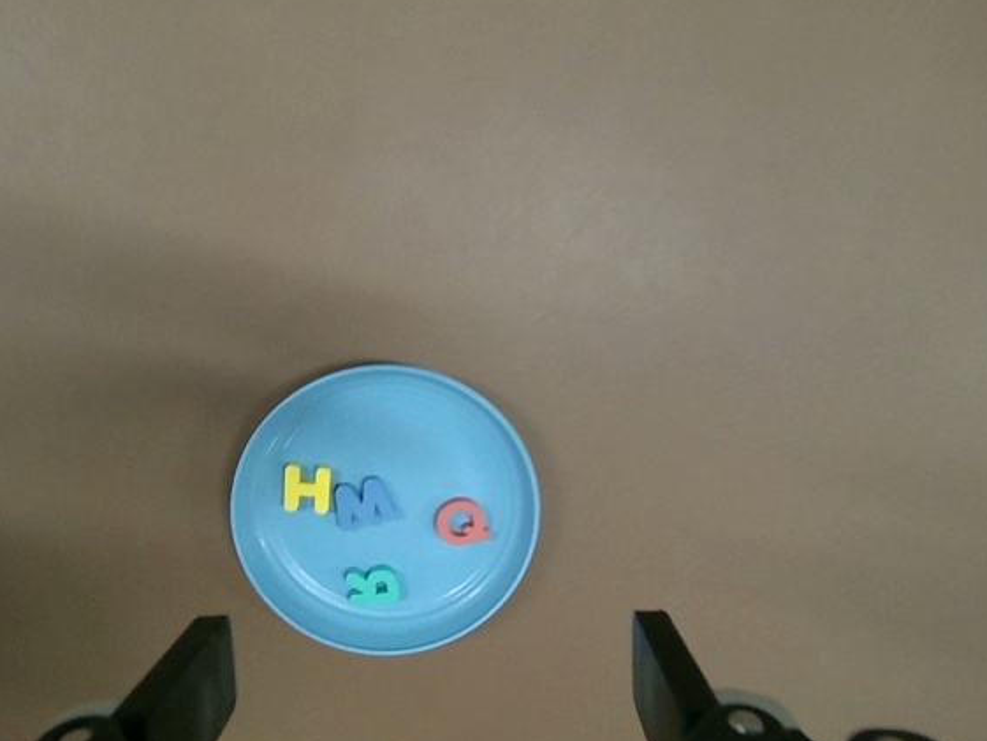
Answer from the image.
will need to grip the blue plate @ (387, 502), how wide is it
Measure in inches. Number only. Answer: 7.8
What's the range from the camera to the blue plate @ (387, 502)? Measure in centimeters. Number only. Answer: 45.0
